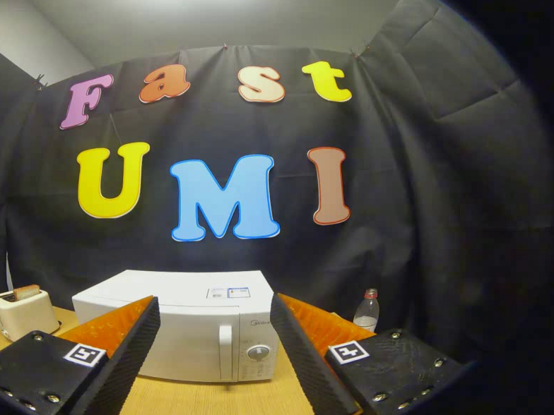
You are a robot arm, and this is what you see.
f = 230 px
Camera distance of pixel (177, 188)? Use meters. Roughly is fine. Number only.
0.71
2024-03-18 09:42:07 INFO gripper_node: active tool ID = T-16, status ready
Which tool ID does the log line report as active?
T-16
From this vantage point, how far off is the microwave at (183, 329)? Use meters. Roughly is fine. Number only.
0.31
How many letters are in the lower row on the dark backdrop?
Three
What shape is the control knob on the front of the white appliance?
Round
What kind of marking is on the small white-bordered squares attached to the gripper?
Black-and-white fiducial marker pattern
Straight-line distance, the microwave at (183, 329) to pixel (331, 65)? Use meters. Roughly is fine. Number only.
1.24
i need the depth for the vertical handle at (225, 352)
Use meters. Roughly is fine. Number only.
0.32
